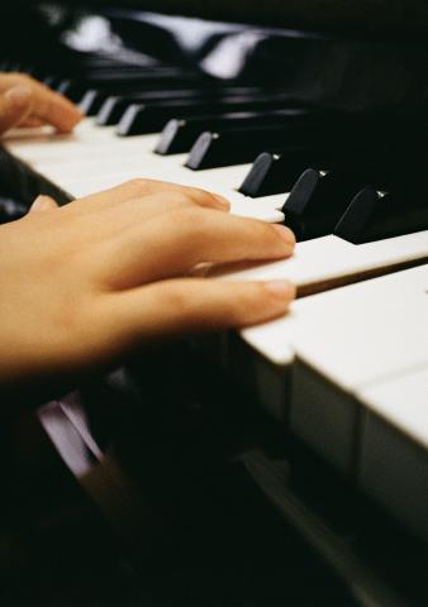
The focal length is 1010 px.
Figure out the length of the black piano key at (190, 109). (Unit: cm) Digits only.
8
How far is the black piano key at (190, 109) from where the picture was taken in cm? Digits only.
51
